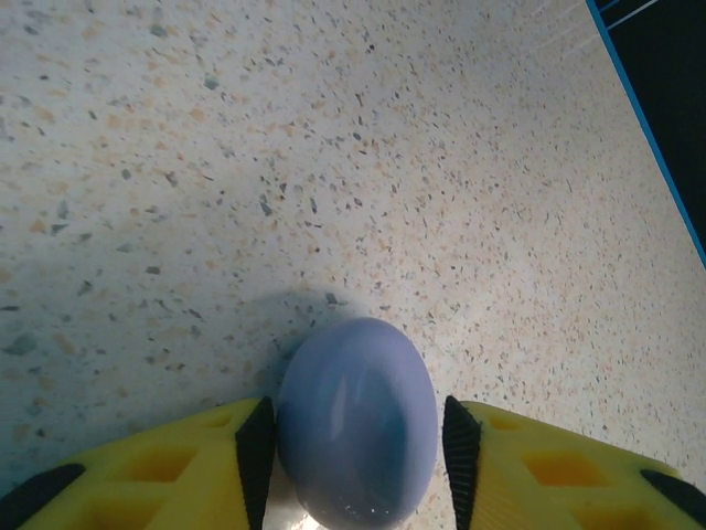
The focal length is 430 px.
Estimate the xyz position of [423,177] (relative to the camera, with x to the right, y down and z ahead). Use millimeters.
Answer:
(27, -33, 165)

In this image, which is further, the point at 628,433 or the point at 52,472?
the point at 628,433

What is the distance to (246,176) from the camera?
11.6cm

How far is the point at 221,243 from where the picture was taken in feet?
0.352

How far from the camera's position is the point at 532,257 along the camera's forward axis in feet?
0.666

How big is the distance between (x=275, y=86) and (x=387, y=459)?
0.108m

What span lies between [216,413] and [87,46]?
0.288ft

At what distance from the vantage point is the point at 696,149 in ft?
1.376

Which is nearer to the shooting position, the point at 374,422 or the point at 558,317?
the point at 374,422

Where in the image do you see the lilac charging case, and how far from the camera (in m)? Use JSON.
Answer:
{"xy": [353, 387], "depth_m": 0.092}

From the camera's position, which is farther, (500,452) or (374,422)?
(374,422)

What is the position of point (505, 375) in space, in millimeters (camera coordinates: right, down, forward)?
(60, 44, 168)

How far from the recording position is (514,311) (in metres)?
0.183

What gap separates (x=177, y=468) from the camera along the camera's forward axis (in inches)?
2.63

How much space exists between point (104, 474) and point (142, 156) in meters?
0.069

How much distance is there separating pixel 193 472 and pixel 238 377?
4.2 centimetres

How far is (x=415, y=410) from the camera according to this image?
101 millimetres

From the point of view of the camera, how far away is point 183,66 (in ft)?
0.369
